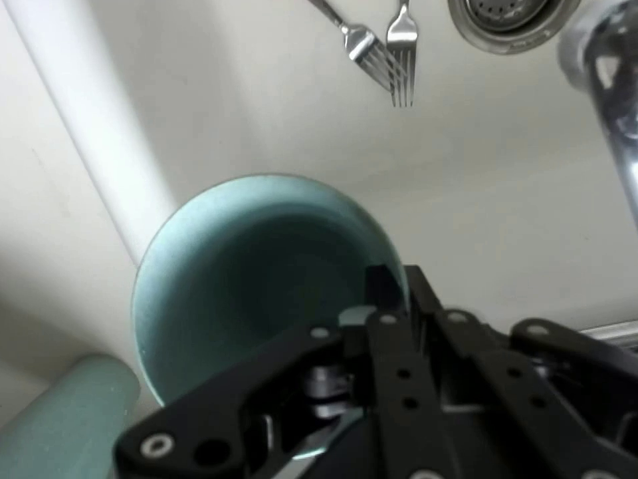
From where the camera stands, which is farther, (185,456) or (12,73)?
(12,73)

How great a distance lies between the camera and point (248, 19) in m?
0.432

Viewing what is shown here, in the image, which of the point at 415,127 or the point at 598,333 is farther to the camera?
the point at 415,127

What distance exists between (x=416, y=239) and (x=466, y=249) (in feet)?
0.159

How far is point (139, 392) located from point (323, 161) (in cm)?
26.5

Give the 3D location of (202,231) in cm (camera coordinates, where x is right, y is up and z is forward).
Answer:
(-4.2, 0.3, 17.6)

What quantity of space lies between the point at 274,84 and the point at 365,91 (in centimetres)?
8.5

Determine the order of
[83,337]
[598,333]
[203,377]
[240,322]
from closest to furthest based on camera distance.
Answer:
[203,377]
[240,322]
[598,333]
[83,337]

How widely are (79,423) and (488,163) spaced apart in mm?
403

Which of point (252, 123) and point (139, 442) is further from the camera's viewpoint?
point (252, 123)

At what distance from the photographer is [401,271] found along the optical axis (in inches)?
6.12

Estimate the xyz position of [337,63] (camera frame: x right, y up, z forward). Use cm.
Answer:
(1.7, 16.1, 44.6)

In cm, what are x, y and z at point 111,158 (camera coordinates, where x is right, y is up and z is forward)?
(-12.8, 5.1, 30.0)

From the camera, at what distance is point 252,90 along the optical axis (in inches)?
17.88

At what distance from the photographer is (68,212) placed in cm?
32.8

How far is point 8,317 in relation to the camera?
1.222 feet

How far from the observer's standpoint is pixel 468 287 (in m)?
0.480

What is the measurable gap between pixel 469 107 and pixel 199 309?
14.18 inches

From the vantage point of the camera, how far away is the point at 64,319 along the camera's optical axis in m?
0.369

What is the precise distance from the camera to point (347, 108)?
46.1 cm

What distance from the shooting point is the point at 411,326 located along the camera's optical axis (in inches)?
5.39

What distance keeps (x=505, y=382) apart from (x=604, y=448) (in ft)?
0.071

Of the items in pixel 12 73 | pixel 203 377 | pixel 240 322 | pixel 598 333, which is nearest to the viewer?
pixel 203 377
